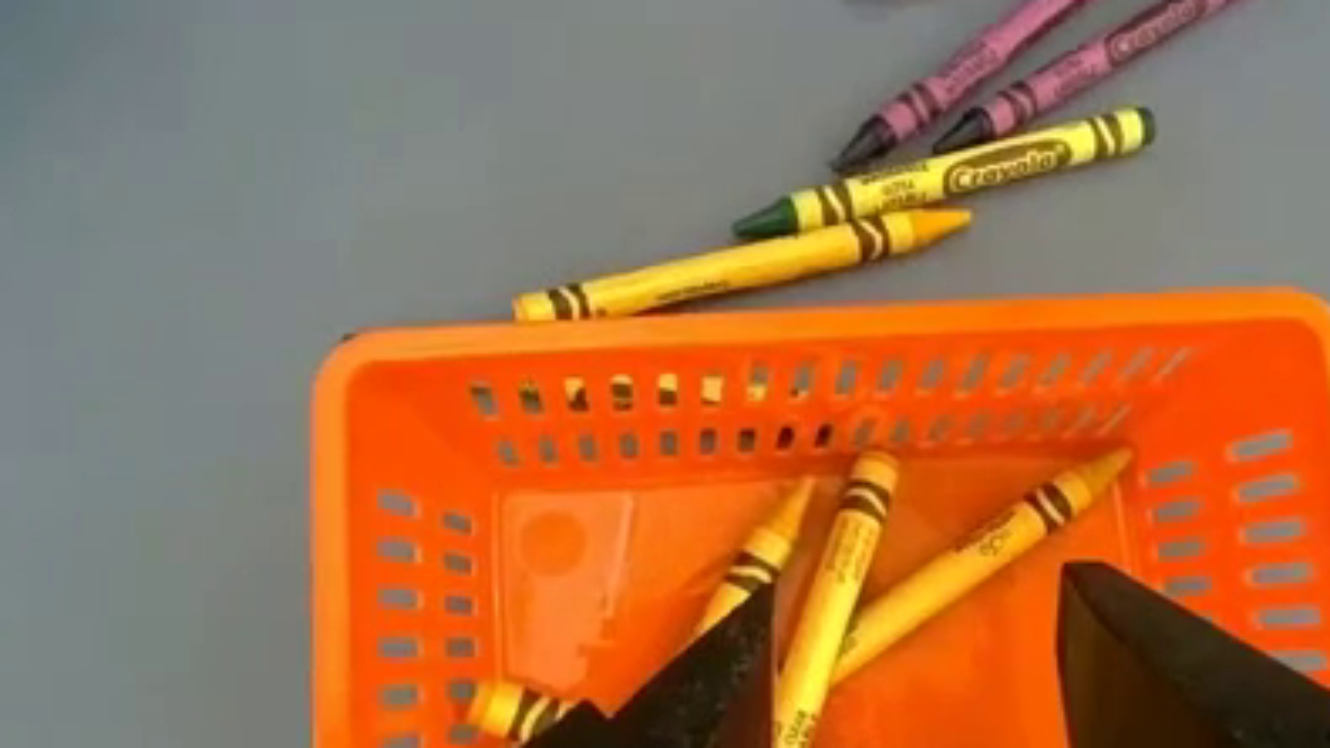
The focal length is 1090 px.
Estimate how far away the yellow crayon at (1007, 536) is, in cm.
21.4
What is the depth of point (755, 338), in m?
0.158
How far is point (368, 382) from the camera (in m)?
0.151
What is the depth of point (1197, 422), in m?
0.197
